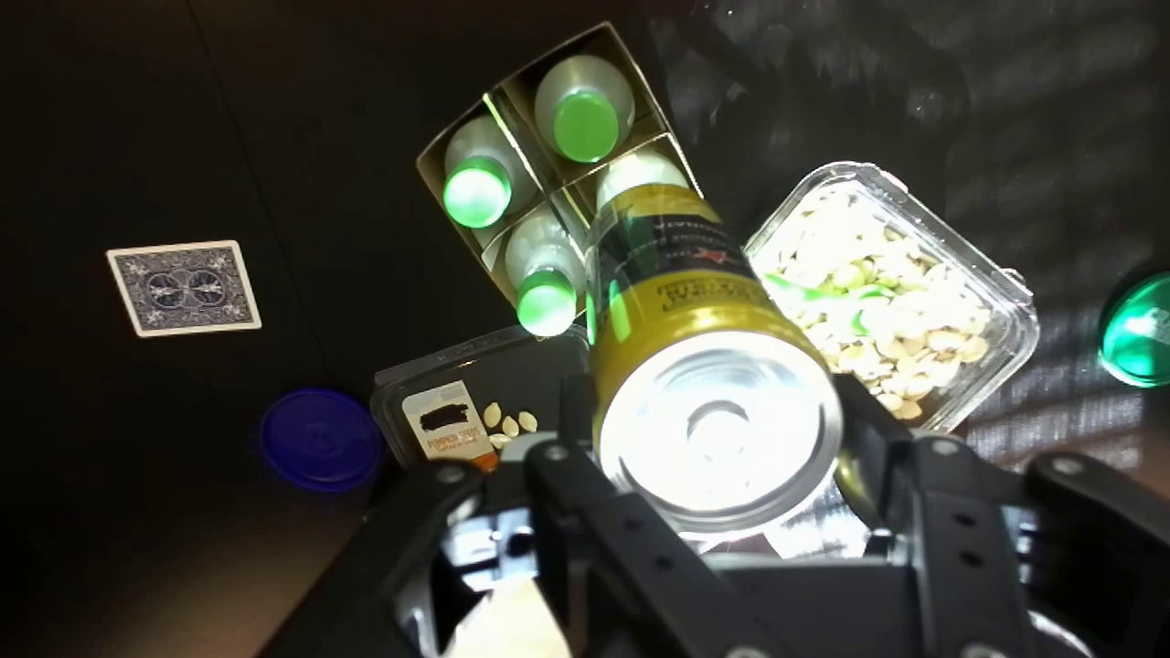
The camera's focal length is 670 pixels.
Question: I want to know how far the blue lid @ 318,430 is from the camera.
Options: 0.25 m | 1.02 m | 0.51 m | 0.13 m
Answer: 0.51 m

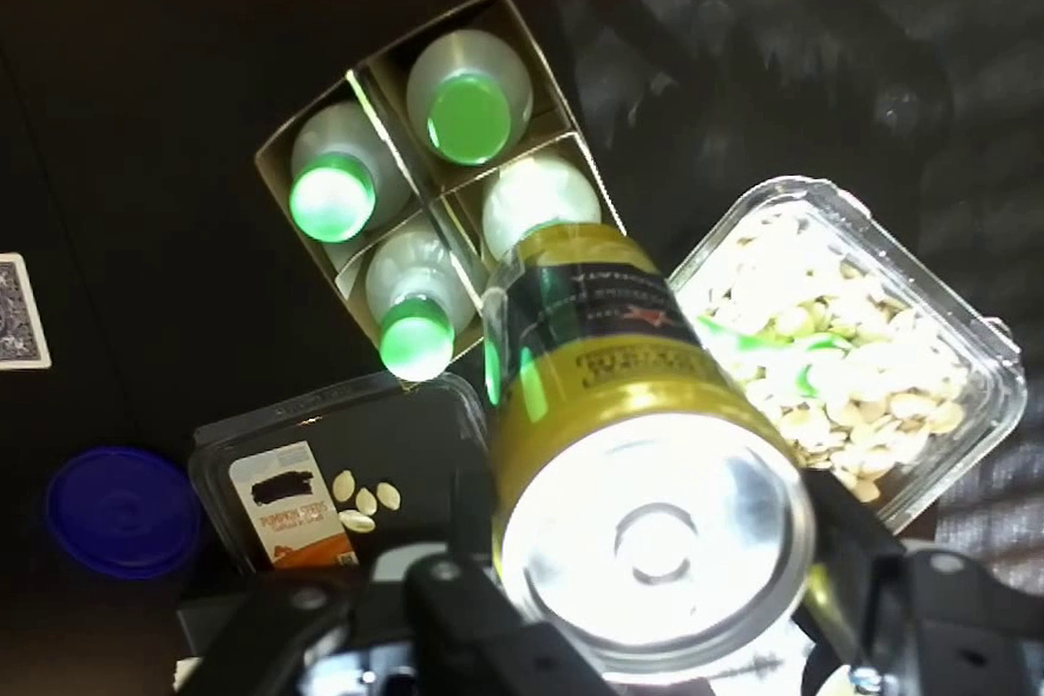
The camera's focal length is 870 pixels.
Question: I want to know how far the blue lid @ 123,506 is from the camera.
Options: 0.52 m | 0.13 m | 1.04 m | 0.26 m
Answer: 0.52 m

